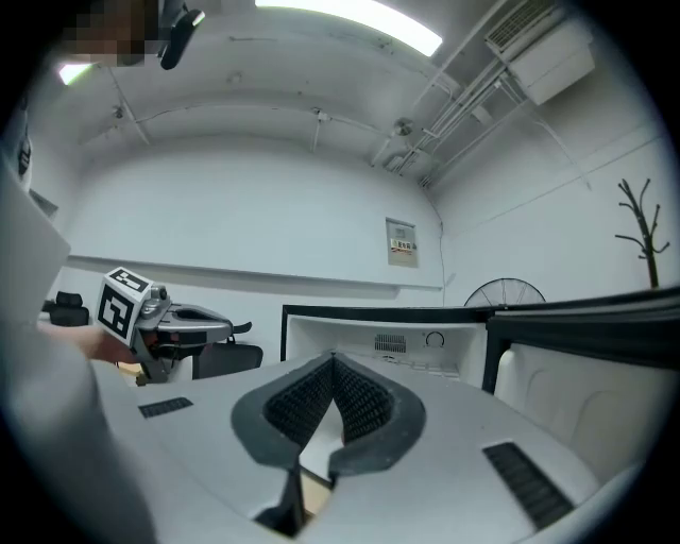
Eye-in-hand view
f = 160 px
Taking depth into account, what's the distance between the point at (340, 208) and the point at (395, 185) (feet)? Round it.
around 3 ft
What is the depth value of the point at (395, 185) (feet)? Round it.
around 6 ft
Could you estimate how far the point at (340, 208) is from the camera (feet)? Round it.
around 5 ft
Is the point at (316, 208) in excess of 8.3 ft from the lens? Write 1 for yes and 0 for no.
0
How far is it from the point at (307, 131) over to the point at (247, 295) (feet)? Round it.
around 6 ft
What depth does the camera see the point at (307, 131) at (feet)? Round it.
around 5 ft
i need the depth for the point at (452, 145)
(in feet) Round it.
around 5 ft
